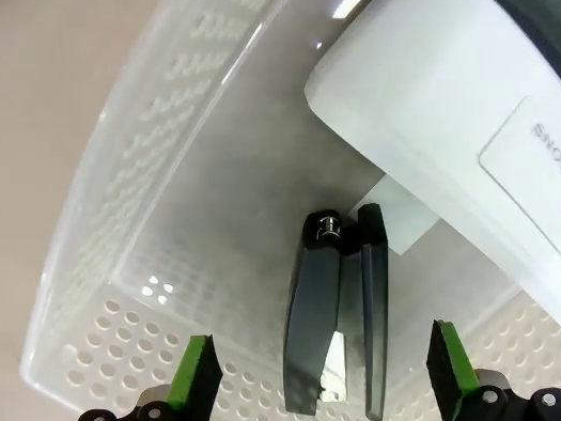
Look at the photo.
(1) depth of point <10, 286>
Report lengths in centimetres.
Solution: 19.9 centimetres
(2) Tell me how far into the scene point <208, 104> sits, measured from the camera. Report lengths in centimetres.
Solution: 15.3 centimetres
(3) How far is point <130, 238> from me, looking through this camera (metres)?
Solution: 0.178 metres
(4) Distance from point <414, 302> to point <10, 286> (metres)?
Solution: 0.243 metres
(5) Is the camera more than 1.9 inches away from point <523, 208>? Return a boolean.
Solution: true
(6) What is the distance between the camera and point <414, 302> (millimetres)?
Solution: 193 millimetres
